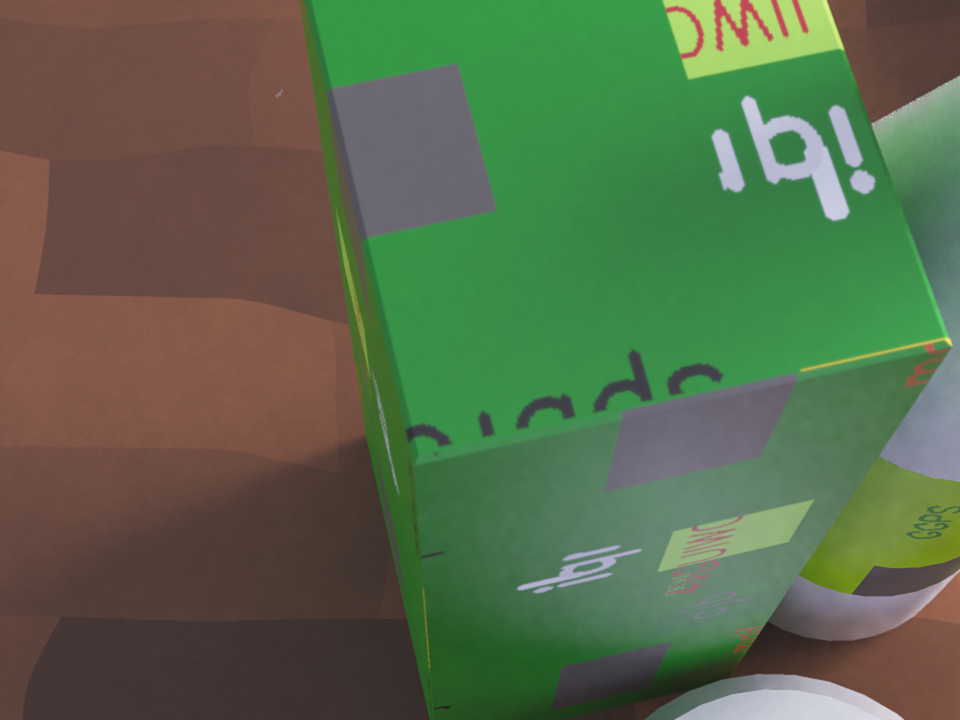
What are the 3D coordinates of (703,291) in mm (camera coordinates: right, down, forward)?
(27, -8, 214)

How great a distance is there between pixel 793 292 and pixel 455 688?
0.466 ft

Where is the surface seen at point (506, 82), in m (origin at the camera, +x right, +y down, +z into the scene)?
(0.003, -0.035, 0.224)

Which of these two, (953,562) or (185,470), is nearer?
(953,562)

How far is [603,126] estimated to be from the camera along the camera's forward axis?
0.729 feet

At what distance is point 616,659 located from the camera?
341 mm

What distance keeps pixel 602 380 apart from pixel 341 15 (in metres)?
0.060

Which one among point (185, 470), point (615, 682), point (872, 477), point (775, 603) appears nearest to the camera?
point (872, 477)

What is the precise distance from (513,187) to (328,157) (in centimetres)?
5.5

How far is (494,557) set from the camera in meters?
0.251

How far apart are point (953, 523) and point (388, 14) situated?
148 mm

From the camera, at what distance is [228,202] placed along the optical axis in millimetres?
437

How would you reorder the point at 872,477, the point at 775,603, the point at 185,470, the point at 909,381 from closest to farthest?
the point at 909,381 < the point at 872,477 < the point at 775,603 < the point at 185,470

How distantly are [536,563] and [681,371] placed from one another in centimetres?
6.0

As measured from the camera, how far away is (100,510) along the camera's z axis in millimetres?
407

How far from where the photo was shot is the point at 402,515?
28.1 centimetres

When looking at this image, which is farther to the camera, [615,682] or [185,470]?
[185,470]

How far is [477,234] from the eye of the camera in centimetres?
21.6

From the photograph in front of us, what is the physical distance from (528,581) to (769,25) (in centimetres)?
9.2

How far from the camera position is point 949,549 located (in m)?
0.331

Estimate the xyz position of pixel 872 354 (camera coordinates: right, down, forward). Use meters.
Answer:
(0.047, -0.001, 0.211)

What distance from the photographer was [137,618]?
39.8 centimetres
